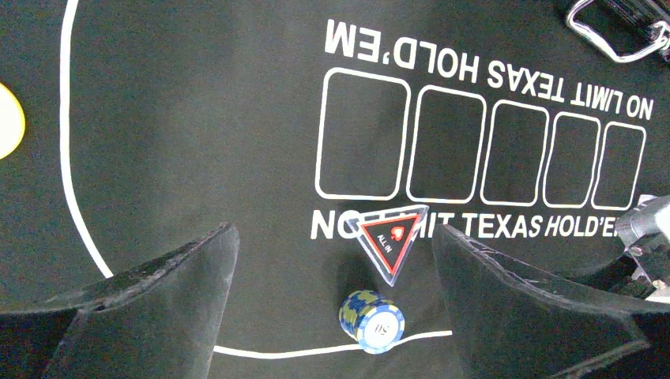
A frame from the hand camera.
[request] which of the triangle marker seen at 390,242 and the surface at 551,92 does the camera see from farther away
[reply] surface at 551,92
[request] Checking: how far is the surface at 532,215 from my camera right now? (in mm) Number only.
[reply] 334
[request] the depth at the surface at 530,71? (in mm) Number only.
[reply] 306
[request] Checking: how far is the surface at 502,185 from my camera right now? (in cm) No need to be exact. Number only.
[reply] 31
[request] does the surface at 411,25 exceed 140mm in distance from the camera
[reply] Yes.
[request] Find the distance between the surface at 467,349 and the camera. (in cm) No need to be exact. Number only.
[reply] 11
